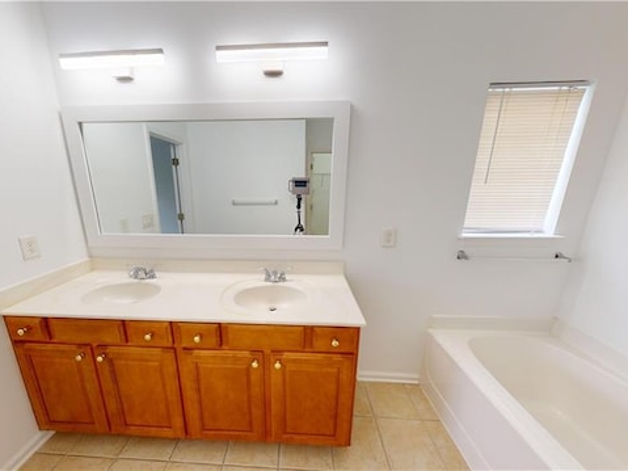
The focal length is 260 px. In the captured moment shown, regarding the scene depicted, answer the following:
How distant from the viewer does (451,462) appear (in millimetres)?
1470

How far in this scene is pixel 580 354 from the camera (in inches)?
70.4

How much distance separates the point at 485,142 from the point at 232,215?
5.29 ft

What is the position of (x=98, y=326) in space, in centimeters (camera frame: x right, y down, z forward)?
(-106, 44, 116)

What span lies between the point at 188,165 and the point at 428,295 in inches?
71.2

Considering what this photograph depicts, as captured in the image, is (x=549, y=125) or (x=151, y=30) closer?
(x=151, y=30)

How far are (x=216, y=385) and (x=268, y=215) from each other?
0.98m

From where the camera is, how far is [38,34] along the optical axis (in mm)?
1296

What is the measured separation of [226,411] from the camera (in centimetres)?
130

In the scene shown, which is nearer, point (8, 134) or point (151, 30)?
point (8, 134)

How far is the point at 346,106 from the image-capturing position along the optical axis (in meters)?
1.52

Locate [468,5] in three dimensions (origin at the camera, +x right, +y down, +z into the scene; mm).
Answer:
(788, -1204, 1476)

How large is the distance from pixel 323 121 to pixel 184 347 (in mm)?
1438

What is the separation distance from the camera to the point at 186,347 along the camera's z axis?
3.98 ft

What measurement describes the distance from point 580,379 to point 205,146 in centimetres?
263

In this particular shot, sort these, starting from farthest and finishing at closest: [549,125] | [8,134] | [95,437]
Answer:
[549,125], [95,437], [8,134]

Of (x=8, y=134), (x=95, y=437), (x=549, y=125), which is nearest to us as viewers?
(x=8, y=134)

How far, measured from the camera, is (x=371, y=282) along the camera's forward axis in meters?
1.83

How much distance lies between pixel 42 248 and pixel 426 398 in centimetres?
257

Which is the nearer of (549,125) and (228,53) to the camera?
(228,53)

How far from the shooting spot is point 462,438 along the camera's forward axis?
1.53 m

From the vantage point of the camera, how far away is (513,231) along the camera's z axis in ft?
6.10

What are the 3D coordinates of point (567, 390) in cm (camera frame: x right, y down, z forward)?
(151, 94, 178)
